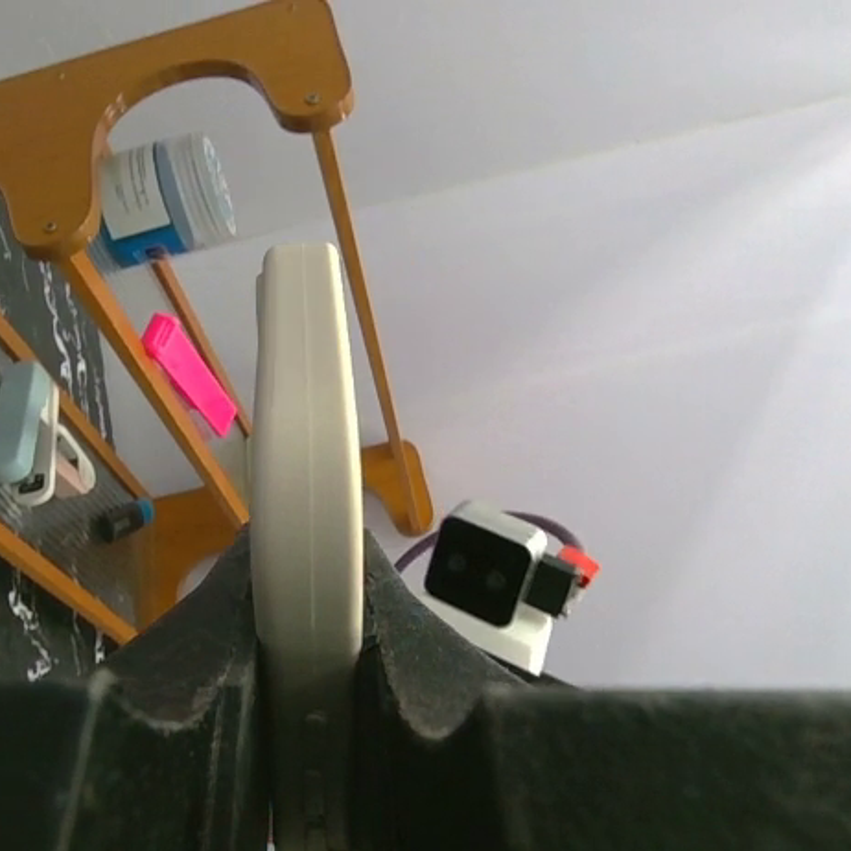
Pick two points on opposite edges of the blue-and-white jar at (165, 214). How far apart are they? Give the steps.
Real size ≈ 6.1 cm
Opposite edges: (148, 147), (176, 255)
Size in the image = √((176 - 148)² + (255 - 147)²) = 112 px
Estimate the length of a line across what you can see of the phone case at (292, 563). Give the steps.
Real size ≈ 1.3 cm
Opposite edges: (251, 563), (361, 563)
Size in the image = 361 - 251 = 110 px
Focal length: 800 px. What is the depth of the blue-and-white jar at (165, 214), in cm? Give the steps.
Depth = focal length × real size / size in the image = 800 × 6.1 / 112 = 43.6 cm
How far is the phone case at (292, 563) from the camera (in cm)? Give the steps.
Depth = focal length × real size / size in the image = 800 × 1.3 / 110 = 9.5 cm
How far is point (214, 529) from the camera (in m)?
0.825
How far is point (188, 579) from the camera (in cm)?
80.4
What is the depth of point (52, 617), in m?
0.616
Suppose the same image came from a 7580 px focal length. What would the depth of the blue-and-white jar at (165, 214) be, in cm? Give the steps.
Depth = focal length × real size / size in the image = 7580 × 6.1 / 112 = 412.8 cm
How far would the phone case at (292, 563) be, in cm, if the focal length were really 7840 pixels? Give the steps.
Depth = focal length × real size / size in the image = 7840 × 1.3 / 110 = 92.7 cm
